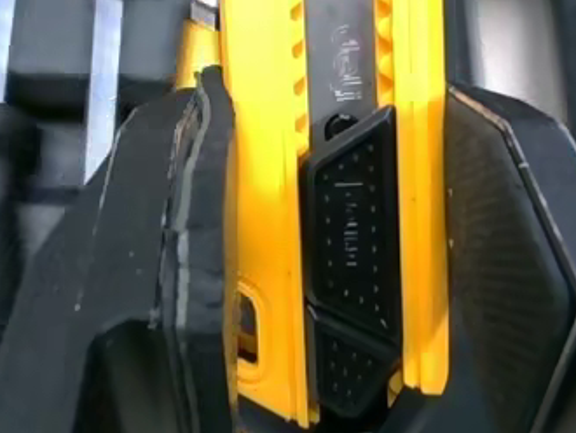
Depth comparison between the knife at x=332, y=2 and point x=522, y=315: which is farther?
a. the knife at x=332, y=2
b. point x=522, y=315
a. the knife at x=332, y=2
